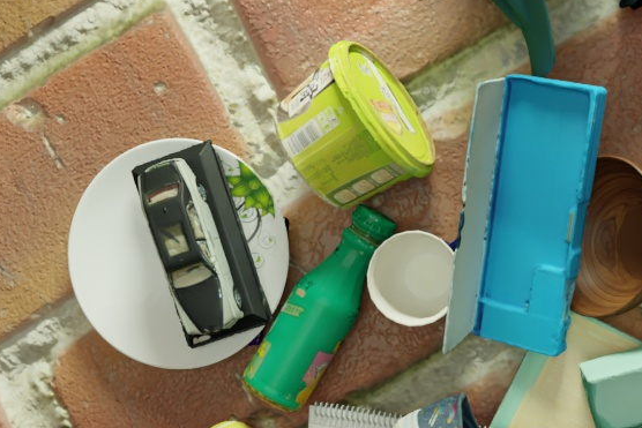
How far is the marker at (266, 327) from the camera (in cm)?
106.0
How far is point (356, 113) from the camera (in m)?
0.94
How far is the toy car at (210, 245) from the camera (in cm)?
101.2
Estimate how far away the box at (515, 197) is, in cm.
91.9
